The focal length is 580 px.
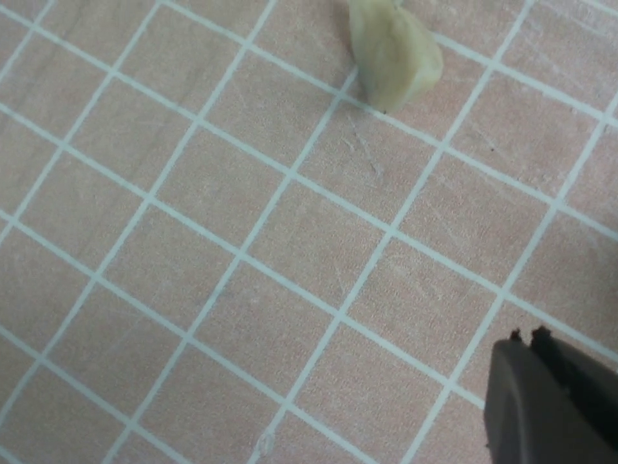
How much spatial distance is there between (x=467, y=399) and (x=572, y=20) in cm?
16.3

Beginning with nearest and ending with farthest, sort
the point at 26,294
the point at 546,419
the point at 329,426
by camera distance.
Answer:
the point at 546,419
the point at 329,426
the point at 26,294

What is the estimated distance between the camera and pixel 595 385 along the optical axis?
91 mm

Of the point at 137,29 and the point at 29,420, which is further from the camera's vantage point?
the point at 137,29

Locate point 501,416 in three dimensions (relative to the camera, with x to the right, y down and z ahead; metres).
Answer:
(0.029, 0.027, 0.087)

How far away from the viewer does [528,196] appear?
238 mm

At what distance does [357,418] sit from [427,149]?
0.373 feet

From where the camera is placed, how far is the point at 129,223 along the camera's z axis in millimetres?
260

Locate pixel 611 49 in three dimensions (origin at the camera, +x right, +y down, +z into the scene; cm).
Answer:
(12.5, -7.5, 24.6)

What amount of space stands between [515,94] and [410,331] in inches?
4.27

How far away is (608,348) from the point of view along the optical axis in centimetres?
22.2

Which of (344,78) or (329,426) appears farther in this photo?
(344,78)

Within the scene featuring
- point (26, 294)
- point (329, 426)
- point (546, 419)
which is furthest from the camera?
point (26, 294)

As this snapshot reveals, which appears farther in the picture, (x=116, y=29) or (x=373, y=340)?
(x=116, y=29)

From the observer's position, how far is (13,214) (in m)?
0.269

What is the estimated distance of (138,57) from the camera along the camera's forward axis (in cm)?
27.7

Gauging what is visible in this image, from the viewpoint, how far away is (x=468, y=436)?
0.222 m

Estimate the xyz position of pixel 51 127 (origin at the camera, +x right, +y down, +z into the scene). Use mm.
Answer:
(-121, -49, 275)

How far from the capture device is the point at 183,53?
27.4cm

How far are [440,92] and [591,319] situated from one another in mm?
110

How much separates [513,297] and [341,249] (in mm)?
70

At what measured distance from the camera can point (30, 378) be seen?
0.251 m

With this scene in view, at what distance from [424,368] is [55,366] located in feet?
0.514
